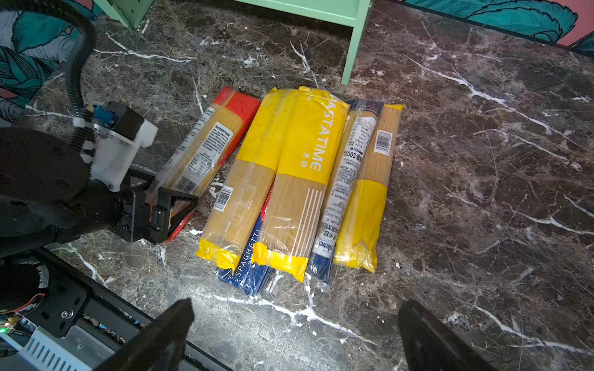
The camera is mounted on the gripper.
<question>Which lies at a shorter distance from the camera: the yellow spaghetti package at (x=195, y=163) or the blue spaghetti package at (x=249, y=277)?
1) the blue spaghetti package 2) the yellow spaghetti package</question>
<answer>1</answer>
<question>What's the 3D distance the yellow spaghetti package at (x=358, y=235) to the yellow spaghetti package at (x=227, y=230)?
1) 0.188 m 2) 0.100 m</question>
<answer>1</answer>
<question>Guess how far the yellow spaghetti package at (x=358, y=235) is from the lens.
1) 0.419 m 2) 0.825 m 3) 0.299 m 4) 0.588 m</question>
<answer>3</answer>
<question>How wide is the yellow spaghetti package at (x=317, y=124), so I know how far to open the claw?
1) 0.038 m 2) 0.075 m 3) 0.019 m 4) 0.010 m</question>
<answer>2</answer>
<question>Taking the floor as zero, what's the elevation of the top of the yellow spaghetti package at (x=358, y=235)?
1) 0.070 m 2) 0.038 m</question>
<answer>2</answer>
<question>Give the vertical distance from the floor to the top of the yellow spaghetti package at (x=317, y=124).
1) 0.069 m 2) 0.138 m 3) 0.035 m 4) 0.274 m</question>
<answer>1</answer>
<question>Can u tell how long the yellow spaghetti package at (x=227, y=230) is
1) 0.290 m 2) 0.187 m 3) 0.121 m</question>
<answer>1</answer>
